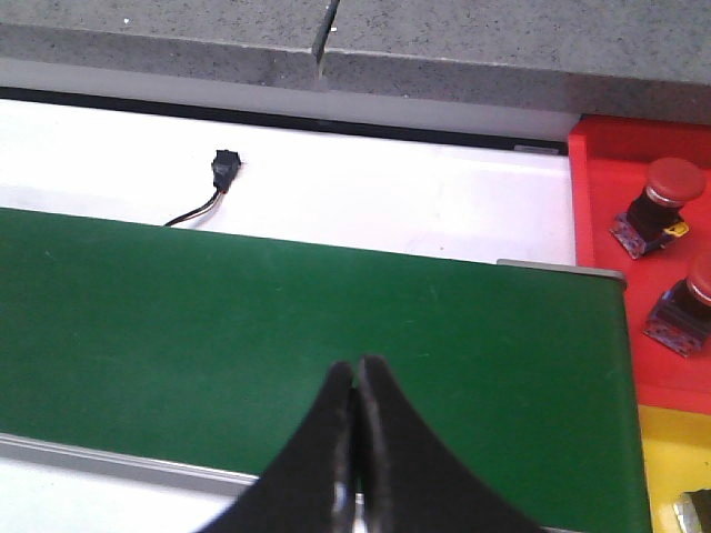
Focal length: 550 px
Q: is the red tray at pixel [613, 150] more right than the gripper fingers
Reply YES or NO.
A: YES.
Q: tcp to the red tray along the approach axis, how far
[millimetres]
A: 380 millimeters.
Q: Which side of the fingers is the red button at pixel [674, 178] on, and how far over (millimetres)?
A: Right: 214 millimeters.
